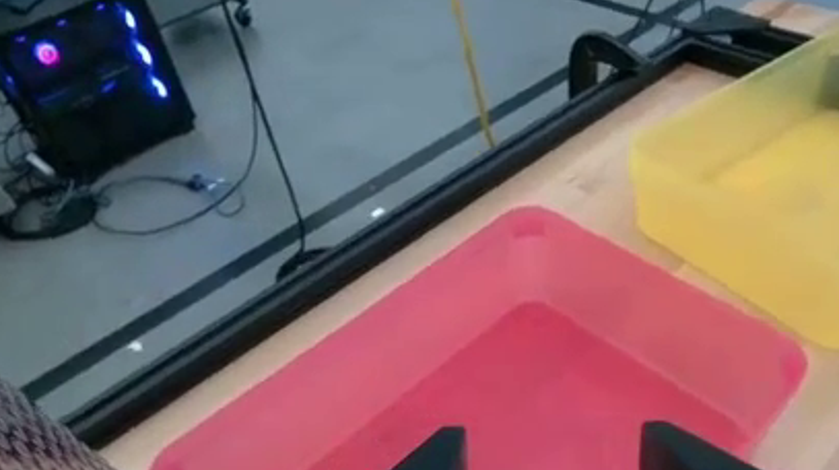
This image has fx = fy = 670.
- Is the red tray at column 501, row 384 less than 600 mm from the gripper's fingertips? Answer in JSON.
- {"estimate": true}
